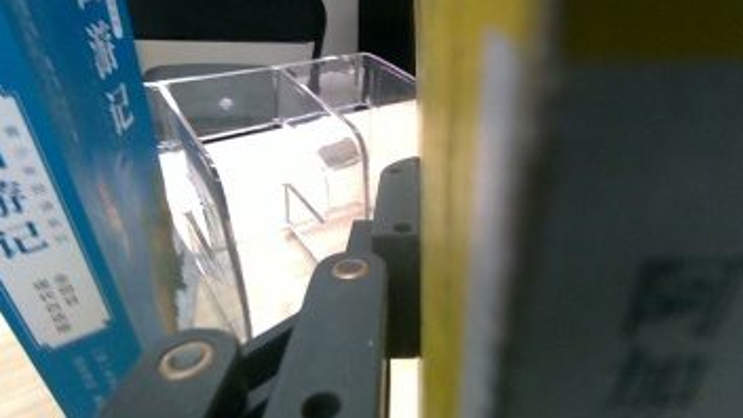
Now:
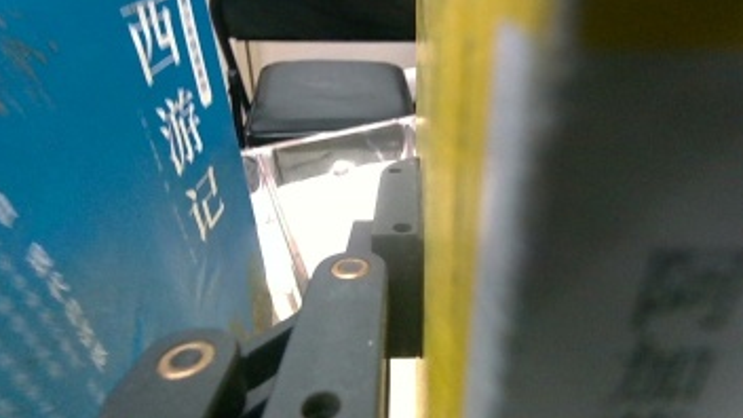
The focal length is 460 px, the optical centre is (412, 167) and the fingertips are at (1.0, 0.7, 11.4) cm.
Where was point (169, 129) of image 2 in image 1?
[94, 44]
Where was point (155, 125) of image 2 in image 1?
[85, 37]
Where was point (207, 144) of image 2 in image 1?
[121, 65]
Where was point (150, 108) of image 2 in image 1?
[82, 25]
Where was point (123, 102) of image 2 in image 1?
[65, 14]
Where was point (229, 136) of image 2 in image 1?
[135, 66]
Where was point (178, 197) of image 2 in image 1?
[101, 94]
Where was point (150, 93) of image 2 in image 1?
[82, 15]
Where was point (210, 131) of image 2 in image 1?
[121, 57]
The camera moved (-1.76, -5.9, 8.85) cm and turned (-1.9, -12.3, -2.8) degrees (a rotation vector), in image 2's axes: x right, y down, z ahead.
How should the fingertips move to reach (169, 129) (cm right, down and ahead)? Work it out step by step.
Match in image 1: (94, 44)
Lens distortion: small
With the camera's turn undone = (94, 44) rotated by (1.9, 12.3, 2.8) degrees = (226, 30)
Disparity in y = 30 - 129 = -99 px
Pixels from centre = 30 - 167 = -137 px
Depth = (focal length * move down - pixels from centre * move ahead) / disparity = (460 * (-5.9) - (-137) * 8.85) / (-99) = (-2714 - (-1212.45)) / (-99) = -1501.55 / (-99) = 15.2 cm
Right of the camera = (x - centre x) * depth / focal length = (169 - 412) * 15.2 / 460 = -8.0 cm
Down from the camera = (y - centre y) * depth / focal length = (129 - 167) * 15.2 / 460 = -1.3 cm
From the fingertips = (right, down, depth) - fingertips = (-8.0, -1.3, 15.2) - (1.0, 0.7, 11.4) = (-9.0, -2.0, 3.8) cm
If I closed now, would that point be between the fingertips? no
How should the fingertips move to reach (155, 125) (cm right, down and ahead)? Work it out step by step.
Match in image 1: (85, 37)
Lens distortion: small
With the camera's turn undone = (85, 37) rotated by (1.9, 12.3, 2.8) degrees = (219, 24)
Disparity in y = 24 - 125 = -101 px
Pixels from centre = 24 - 167 = -143 px
Depth = (focal length * move down - pixels from centre * move ahead) / disparity = (460 * (-5.9) - (-143) * 8.85) / (-101) = (-2714 - (-1265.55)) / (-101) = -1448.45 / (-101) = 14.3 cm
Right of the camera = (x - centre x) * depth / focal length = (155 - 412) * 14.3 / 460 = -8.0 cm
Down from the camera = (y - centre y) * depth / focal length = (125 - 167) * 14.3 / 460 = -1.3 cm
From the fingertips = (right, down, depth) - fingertips = (-8.0, -1.3, 14.3) - (1.0, 0.7, 11.4) = (-9.0, -2.0, 2.9) cm
If I closed now, would that point be between the fingertips? no
